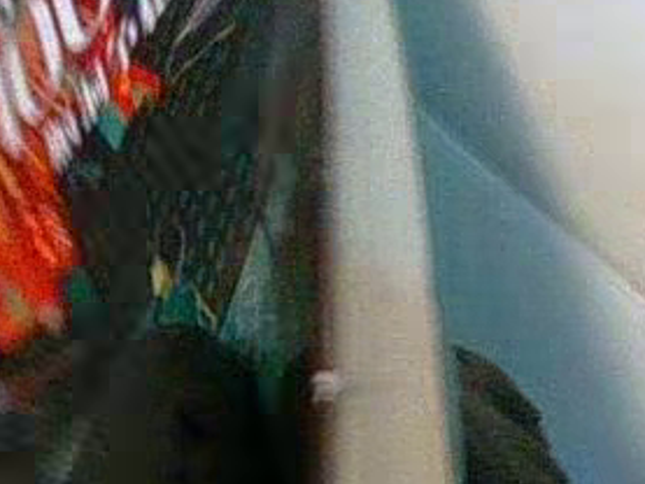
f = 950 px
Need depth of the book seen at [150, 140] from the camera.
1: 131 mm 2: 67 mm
1
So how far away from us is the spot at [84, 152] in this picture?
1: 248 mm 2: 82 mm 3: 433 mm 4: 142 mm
4
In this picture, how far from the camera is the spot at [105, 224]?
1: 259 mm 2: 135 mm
2
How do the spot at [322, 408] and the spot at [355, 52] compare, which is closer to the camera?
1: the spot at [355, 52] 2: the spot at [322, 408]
2
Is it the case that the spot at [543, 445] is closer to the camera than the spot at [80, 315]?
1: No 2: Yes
2
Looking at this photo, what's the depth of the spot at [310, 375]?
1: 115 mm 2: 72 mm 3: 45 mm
2
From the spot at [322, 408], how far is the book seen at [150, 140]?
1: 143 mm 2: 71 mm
2
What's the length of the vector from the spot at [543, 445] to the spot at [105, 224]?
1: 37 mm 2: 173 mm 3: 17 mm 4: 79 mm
4
